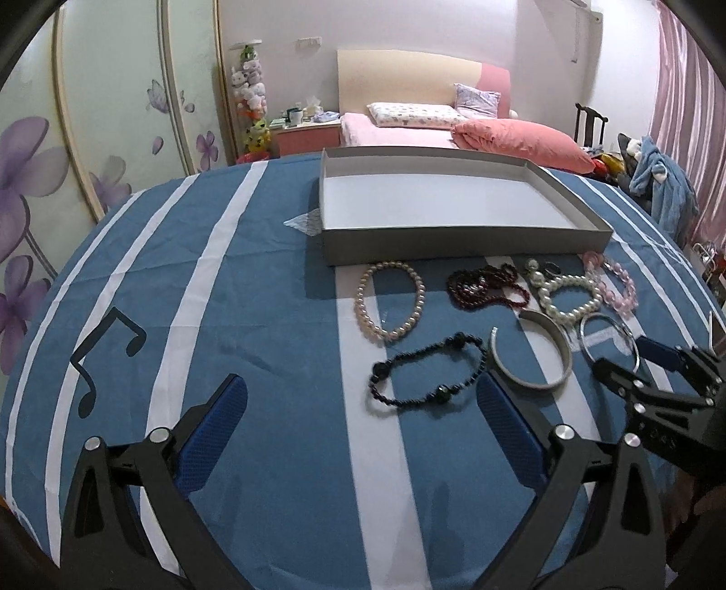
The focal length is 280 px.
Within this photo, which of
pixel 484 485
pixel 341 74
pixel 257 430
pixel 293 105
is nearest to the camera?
pixel 484 485

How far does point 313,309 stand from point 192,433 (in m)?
0.129

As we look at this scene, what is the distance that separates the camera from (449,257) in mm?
223

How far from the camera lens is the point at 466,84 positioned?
166.6cm

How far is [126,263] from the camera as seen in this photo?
0.760 ft

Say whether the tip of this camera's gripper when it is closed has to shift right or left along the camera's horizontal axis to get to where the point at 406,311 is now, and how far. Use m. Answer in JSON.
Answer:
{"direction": "right", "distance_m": 0.031}

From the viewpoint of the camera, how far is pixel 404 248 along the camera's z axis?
0.689ft

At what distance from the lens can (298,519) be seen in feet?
0.325

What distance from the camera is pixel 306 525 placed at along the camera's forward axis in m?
0.097

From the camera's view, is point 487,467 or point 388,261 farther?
point 388,261

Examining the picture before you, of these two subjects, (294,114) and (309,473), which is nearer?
(309,473)

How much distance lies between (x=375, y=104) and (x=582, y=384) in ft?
6.915

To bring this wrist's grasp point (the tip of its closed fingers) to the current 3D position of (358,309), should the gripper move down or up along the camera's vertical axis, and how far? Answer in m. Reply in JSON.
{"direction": "up", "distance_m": 0.025}

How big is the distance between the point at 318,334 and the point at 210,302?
9.2cm

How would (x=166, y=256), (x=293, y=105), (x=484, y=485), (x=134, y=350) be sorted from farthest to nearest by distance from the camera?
1. (x=293, y=105)
2. (x=166, y=256)
3. (x=134, y=350)
4. (x=484, y=485)

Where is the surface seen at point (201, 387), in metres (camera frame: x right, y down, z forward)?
(-0.098, 0.057, 0.145)

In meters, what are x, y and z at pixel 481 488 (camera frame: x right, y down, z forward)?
(0.061, 0.098, 0.107)

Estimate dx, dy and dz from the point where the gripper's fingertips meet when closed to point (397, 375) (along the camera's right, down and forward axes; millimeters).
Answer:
(21, 12, 25)

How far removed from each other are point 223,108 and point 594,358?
7.747 feet

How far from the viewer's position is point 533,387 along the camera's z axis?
13.6cm

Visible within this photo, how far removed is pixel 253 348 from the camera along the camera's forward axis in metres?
0.166

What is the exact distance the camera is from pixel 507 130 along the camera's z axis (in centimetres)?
102.2

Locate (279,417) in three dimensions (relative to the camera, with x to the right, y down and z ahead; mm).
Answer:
(-44, 66, 137)

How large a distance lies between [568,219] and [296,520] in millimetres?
415

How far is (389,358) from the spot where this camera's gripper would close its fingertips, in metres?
0.037

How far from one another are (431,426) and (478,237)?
0.148 m

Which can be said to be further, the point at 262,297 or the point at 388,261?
the point at 388,261
